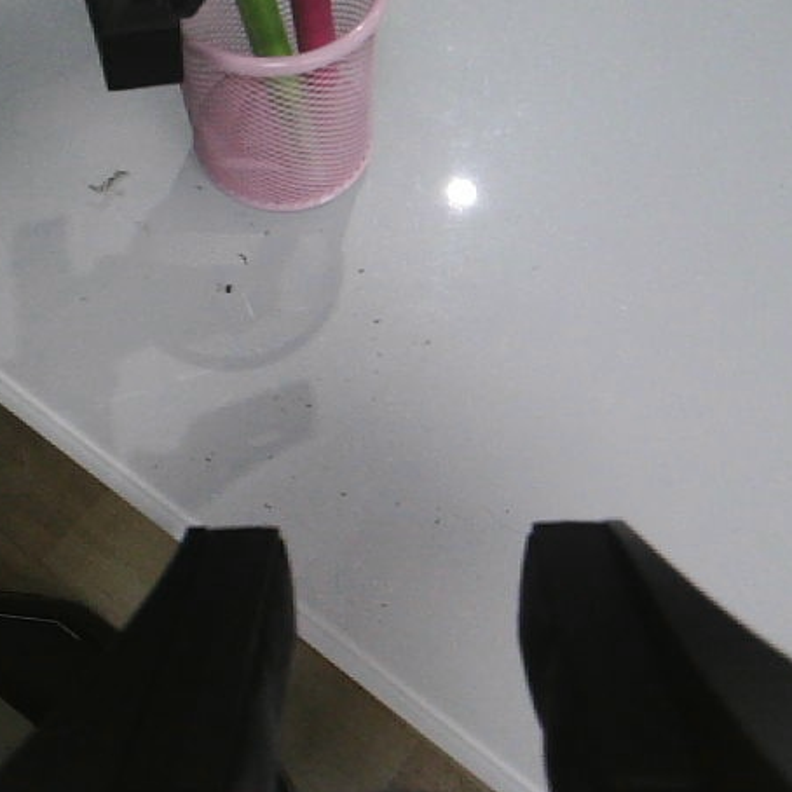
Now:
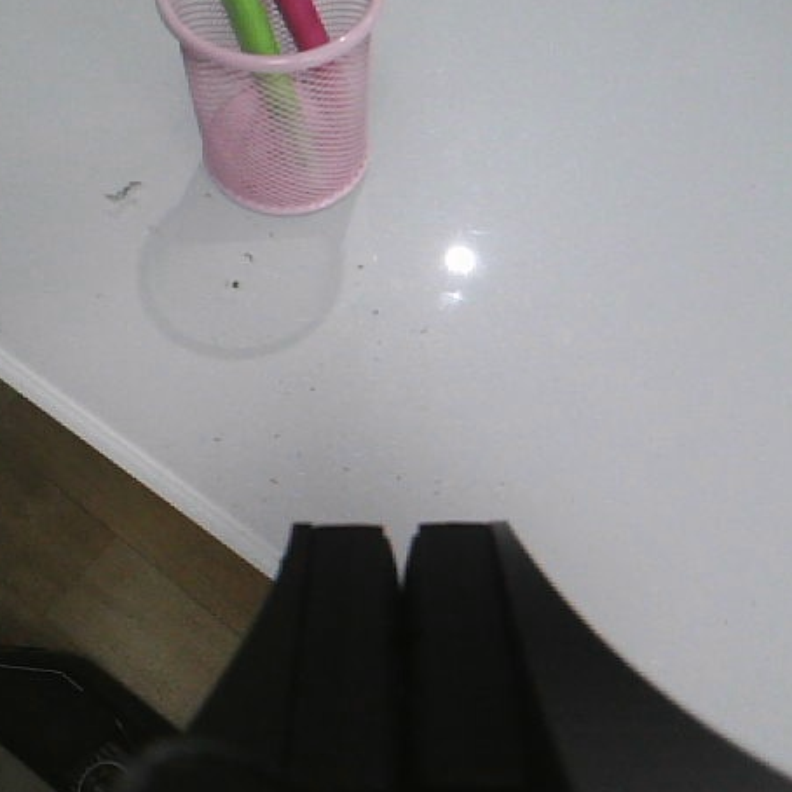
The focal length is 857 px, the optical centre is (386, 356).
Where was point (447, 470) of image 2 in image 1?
[448, 495]
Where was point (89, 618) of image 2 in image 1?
[86, 565]
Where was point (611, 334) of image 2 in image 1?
[624, 348]
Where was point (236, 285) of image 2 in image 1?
[229, 289]
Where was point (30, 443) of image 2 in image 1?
hidden
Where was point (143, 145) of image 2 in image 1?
[130, 129]
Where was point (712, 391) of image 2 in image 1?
[728, 413]
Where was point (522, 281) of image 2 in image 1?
[532, 289]
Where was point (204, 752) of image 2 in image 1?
on the gripper
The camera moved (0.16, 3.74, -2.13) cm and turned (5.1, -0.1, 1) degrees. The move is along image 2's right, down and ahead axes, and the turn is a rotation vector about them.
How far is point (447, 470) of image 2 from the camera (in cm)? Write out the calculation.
Match in image 1: (448, 495)
Lens distortion: small
With the camera's turn undone = (448, 495) rotated by (-5.1, 0.1, -1) degrees = (454, 574)
Disparity in y = 574 − 470 = 104 px
Pixels from centre = 574 − 356 = 218 px
Depth = (focal length × move down − pixels from centre × move ahead) ÷ disparity = (857 × 3.74 − 218 × (-2.13)) ÷ 104 = (3205.18 − (-464.34)) ÷ 104 = 3669.52 ÷ 104 = 35.3 cm
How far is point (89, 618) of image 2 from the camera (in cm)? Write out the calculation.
Match in image 1: (86, 565)
Lens distortion: small
With the camera's turn undone = (86, 565) rotated by (-5.1, 0.1, -1) degrees = (84, 653)
Disparity in y = 653 − 618 = 35 px
Pixels from centre = 653 − 356 = 297 px
Depth = (focal length × move down − pixels from centre × move ahead) ÷ disparity = (857 × 3.74 − 297 × (-2.13)) ÷ 35 = (3205.18 − (-632.61)) ÷ 35 = 3837.79 ÷ 35 = 109.7 cm
